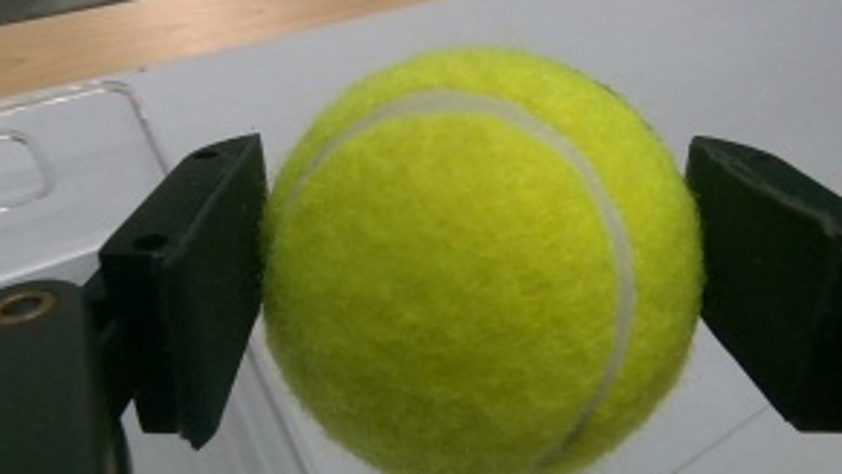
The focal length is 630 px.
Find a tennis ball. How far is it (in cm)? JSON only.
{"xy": [481, 252], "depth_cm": 7.9}
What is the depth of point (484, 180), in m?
0.080
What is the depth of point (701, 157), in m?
0.103
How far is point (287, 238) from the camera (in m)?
0.092
